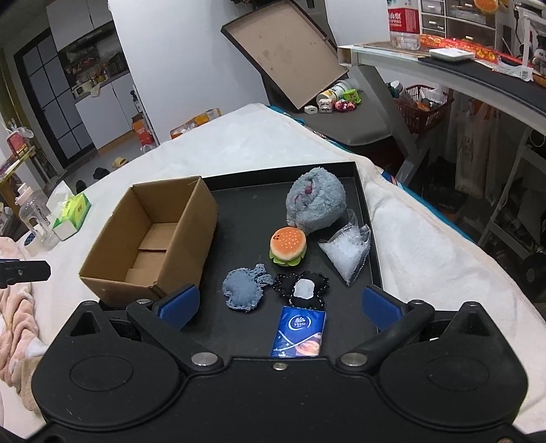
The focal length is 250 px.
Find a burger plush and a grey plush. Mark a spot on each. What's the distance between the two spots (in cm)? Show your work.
Burger plush: pixel (289, 243), depth ≈ 34.6 cm
Grey plush: pixel (315, 199), depth ≈ 34.5 cm
Gap across the image ≈ 7.1 cm
Depth gap = 34.6 - 34.5 = 0.1 cm
Distance = √(gap across the image² + depth gap²) = √(7.1² + 0.1²) = 7.1 cm
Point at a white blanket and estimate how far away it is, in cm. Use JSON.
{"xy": [427, 262], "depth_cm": 30.9}
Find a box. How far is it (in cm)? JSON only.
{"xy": [150, 249], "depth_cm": 41.2}
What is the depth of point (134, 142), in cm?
221.5
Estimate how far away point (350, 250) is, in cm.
32.0
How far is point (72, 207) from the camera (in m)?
0.565
